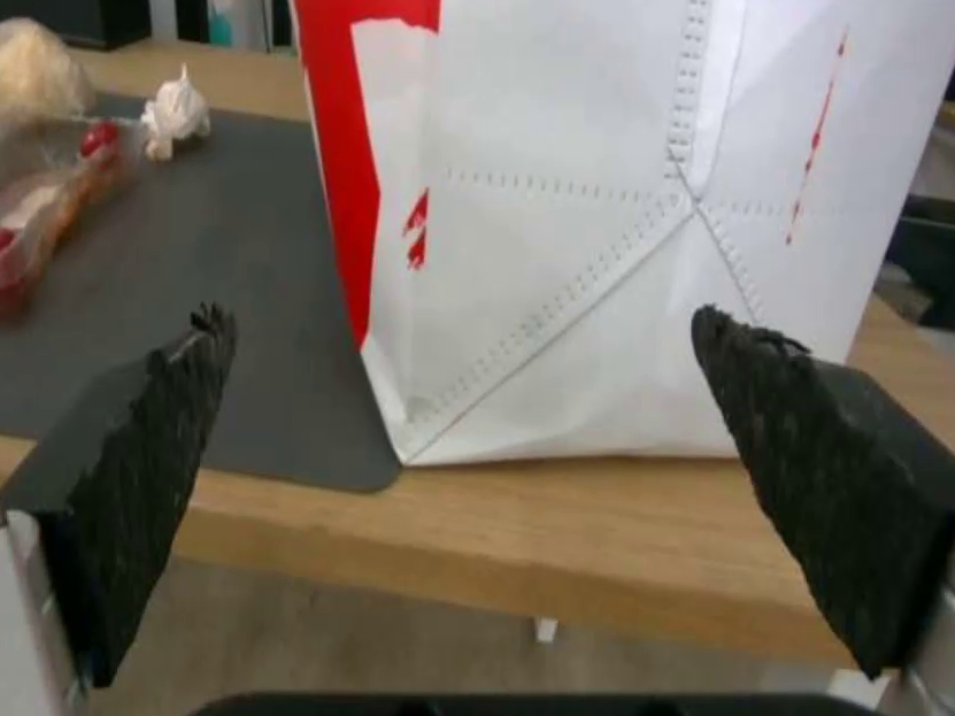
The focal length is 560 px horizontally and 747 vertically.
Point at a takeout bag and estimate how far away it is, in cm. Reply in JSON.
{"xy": [617, 178], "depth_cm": 20.3}
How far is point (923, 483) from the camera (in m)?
0.076
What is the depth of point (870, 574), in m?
0.082
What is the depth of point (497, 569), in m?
0.209
